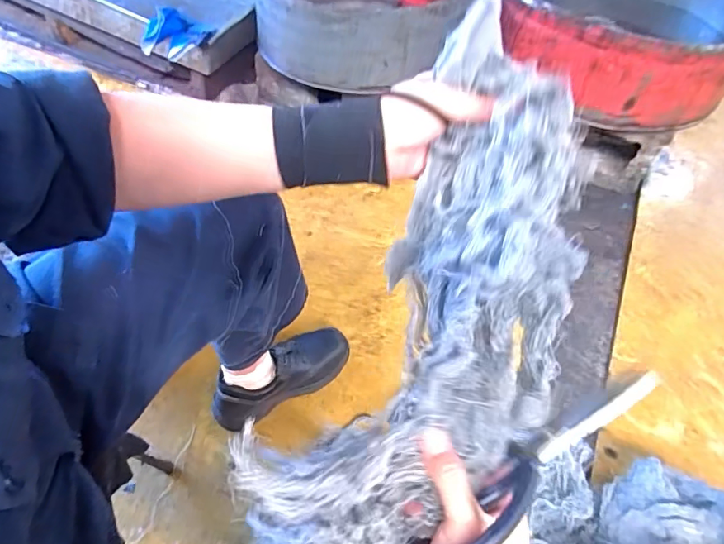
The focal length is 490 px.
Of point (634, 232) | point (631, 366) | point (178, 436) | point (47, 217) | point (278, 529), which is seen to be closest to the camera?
point (47, 217)

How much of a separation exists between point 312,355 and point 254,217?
1.370 ft

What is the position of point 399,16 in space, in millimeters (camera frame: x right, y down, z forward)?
(71, -534, 1029)

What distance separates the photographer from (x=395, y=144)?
0.361m

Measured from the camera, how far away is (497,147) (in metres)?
0.347

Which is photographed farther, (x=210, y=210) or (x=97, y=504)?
(x=210, y=210)

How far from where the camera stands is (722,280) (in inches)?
43.73

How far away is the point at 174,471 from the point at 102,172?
0.614m

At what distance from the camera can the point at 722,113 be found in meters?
1.428

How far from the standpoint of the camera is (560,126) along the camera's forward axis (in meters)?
0.365

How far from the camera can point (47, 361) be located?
0.413 m

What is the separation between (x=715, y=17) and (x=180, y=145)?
4.451ft

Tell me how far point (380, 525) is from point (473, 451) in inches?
2.97

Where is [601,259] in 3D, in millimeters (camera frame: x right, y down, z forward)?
(512, -29, 1124)

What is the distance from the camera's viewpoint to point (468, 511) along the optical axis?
0.289m

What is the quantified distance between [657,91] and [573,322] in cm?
49.1

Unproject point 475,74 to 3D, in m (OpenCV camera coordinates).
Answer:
(0.080, -0.143, 0.364)

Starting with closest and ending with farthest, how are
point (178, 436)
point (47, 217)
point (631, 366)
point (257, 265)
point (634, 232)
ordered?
point (47, 217), point (257, 265), point (178, 436), point (631, 366), point (634, 232)

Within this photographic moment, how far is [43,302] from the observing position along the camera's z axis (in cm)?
42.9

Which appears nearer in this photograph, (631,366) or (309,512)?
(309,512)

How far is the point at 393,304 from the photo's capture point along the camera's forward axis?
1016 mm

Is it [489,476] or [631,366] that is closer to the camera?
[489,476]

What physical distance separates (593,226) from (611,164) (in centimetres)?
19.8
